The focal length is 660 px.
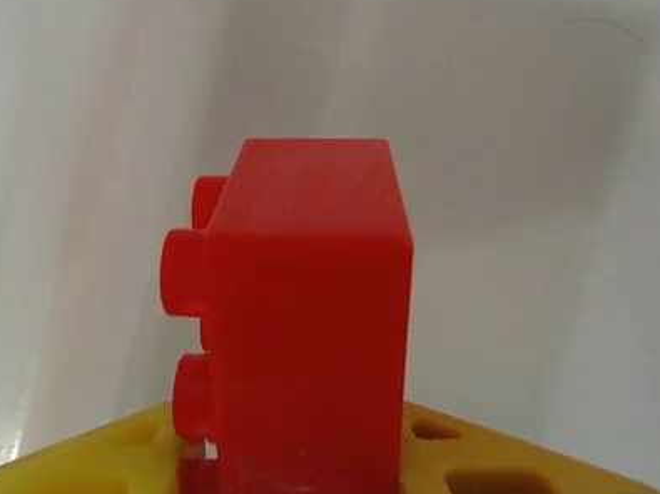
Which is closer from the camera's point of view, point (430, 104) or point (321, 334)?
point (321, 334)

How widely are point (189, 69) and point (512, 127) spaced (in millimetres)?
78

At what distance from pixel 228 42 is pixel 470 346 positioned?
95mm

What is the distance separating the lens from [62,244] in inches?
3.24

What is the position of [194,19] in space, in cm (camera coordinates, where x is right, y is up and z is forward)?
(-3.2, 5.4, 15.1)

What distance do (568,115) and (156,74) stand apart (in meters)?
0.099

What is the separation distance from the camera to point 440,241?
162mm

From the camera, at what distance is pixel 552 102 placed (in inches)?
6.15

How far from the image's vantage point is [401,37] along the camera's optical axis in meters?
0.153

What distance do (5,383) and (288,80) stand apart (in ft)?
0.313

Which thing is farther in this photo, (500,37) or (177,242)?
(500,37)

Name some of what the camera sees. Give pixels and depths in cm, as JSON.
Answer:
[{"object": "red lego", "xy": [308, 322], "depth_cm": 6.2}]

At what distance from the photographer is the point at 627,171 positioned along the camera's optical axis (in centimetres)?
16.0

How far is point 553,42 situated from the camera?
15.3 centimetres

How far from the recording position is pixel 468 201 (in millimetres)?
161

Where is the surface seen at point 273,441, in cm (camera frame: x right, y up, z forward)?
(-0.6, -1.9, 6.7)

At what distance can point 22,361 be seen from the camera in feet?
0.279
